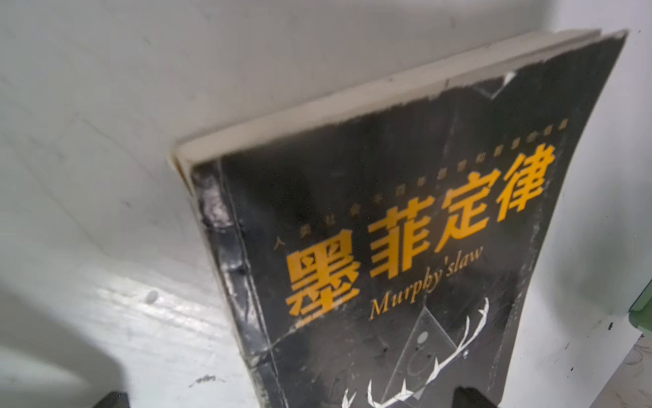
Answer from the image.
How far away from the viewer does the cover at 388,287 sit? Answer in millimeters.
It's roughly 117mm from the lens.
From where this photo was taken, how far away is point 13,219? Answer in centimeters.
Roughly 6.5cm.
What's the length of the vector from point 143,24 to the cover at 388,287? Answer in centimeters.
Around 10.0cm, point to point.
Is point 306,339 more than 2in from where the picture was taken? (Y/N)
Y
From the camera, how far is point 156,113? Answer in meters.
I'd estimate 0.075m.
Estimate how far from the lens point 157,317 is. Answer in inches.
Maybe 3.6in.
